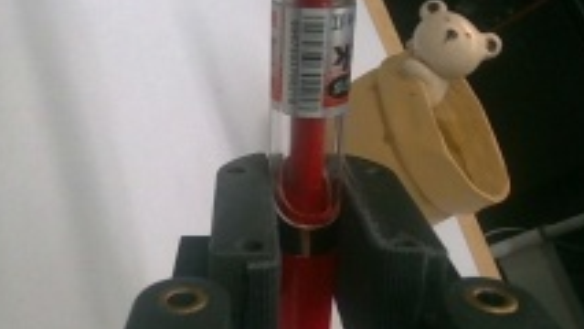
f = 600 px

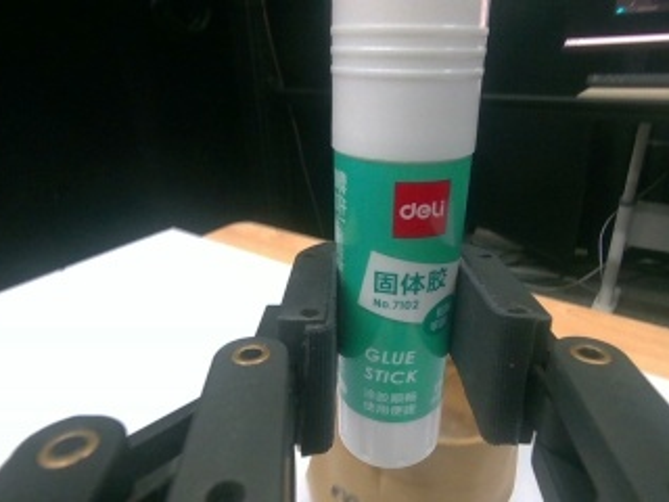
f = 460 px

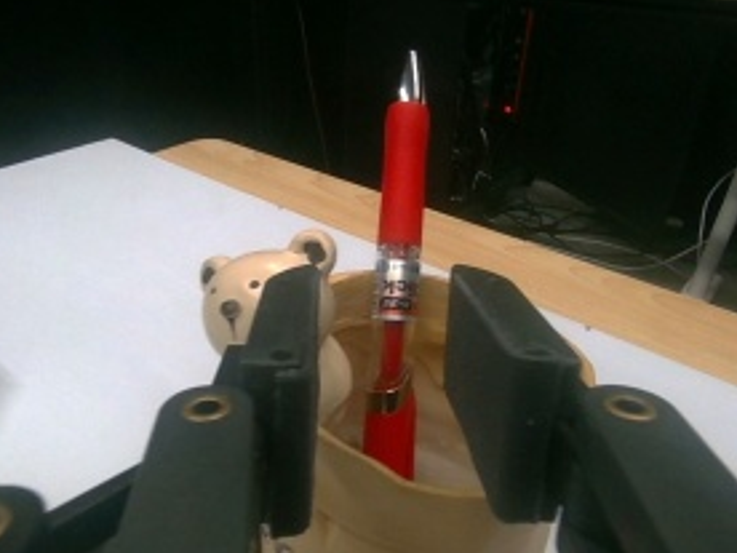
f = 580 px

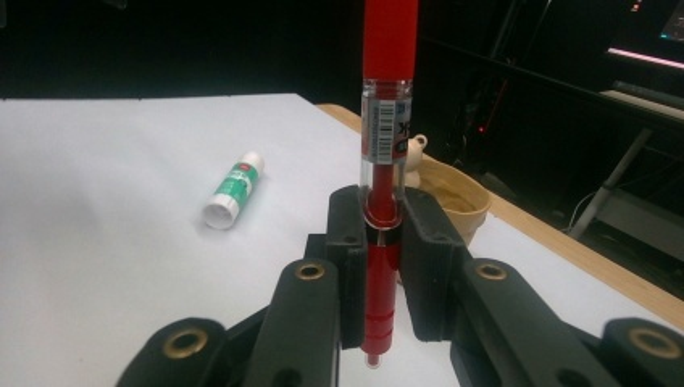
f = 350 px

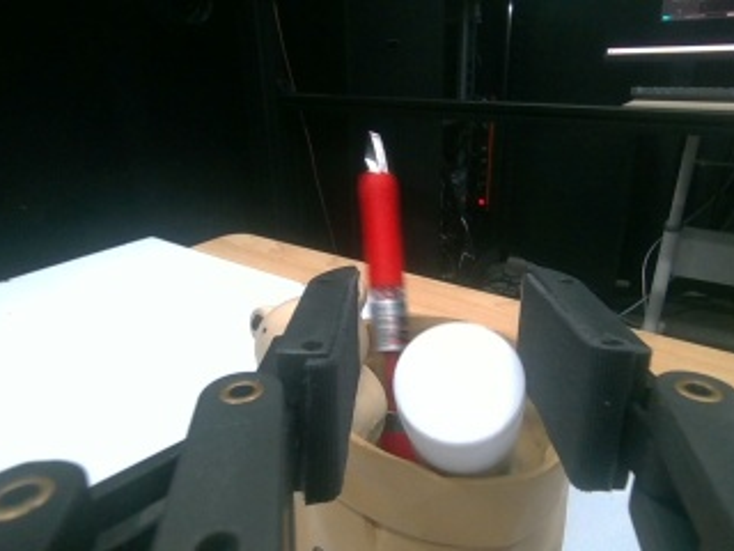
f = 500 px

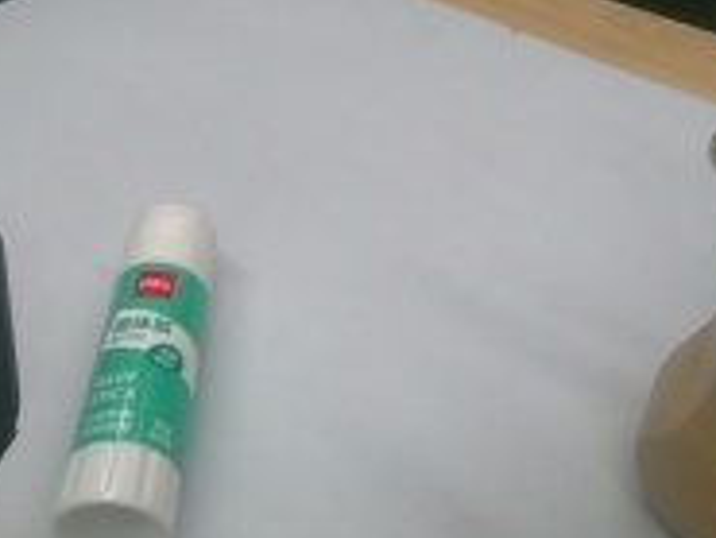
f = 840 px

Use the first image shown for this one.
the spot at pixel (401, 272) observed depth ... 0.07 meters
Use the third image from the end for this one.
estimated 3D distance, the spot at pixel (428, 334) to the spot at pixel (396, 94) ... 0.05 meters
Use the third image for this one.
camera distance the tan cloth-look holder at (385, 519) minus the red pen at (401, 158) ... -0.03 meters
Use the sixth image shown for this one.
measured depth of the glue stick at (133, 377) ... 0.19 meters
